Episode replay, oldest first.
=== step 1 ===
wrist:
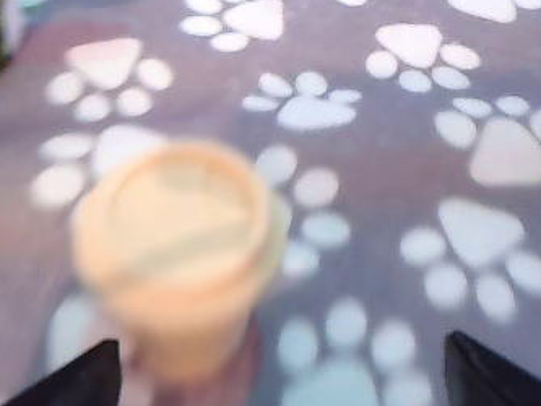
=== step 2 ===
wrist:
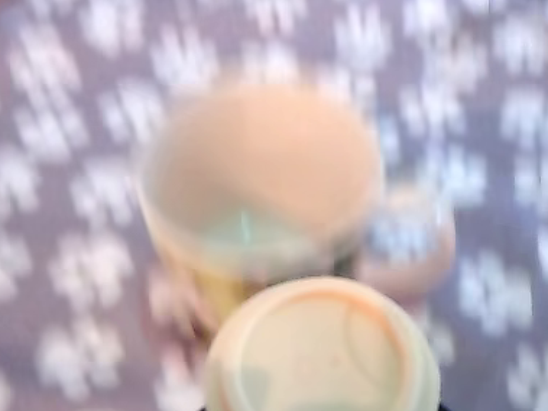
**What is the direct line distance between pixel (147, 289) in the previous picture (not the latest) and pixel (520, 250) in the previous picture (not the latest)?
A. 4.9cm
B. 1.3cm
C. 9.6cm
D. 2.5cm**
C

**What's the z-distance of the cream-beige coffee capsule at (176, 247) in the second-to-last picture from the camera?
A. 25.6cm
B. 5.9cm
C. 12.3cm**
C

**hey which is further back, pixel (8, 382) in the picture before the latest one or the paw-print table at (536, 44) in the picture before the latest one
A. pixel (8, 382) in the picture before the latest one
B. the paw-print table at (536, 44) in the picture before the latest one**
B

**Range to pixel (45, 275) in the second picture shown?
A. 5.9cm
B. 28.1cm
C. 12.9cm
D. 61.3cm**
B

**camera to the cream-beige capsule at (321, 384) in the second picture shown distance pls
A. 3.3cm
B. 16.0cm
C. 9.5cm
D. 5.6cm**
C

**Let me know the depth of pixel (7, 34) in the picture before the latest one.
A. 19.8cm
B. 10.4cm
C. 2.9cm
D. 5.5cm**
A

